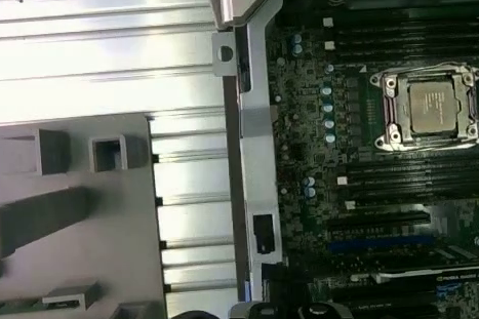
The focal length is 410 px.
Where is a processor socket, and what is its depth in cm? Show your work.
Position in the image: (429, 107)
Endpoints: (384, 110), (476, 104)
Span in pixels = √((476 - 384)² + (110 - 104)²) = 92 px
Real span ≈ 8.3 cm
Depth = focal length × real span / span in pixels = 410 × 8.3 / 92 = 37.0 cm
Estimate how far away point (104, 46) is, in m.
0.374
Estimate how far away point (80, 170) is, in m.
0.362
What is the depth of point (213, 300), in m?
0.368
